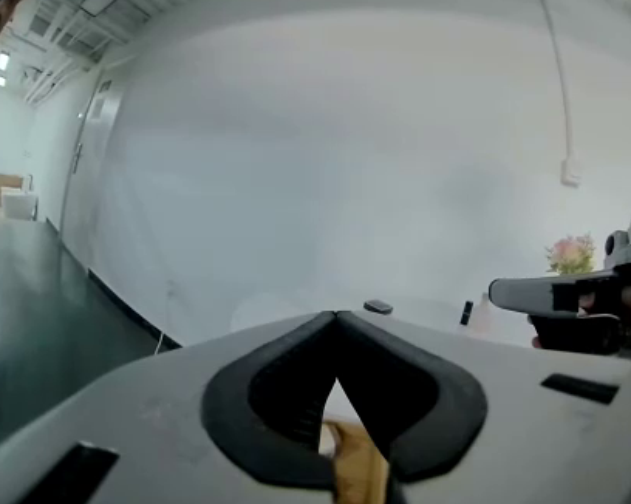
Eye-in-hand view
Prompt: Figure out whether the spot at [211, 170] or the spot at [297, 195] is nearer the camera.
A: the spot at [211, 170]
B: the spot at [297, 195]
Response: B

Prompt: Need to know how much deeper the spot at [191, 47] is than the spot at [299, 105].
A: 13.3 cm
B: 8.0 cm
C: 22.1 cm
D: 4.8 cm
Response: C

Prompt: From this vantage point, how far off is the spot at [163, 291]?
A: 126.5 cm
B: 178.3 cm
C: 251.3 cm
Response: A

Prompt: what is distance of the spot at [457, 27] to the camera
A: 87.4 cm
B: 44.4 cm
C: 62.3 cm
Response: C

